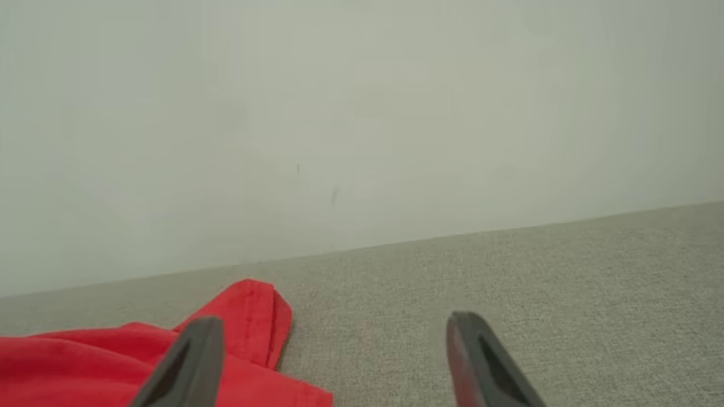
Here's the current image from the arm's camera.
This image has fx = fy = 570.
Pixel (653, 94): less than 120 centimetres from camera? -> yep
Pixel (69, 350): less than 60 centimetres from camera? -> yep
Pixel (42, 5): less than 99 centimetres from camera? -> yep
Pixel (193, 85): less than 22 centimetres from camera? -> nope
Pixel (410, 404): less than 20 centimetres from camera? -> nope
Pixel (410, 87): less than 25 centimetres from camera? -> nope
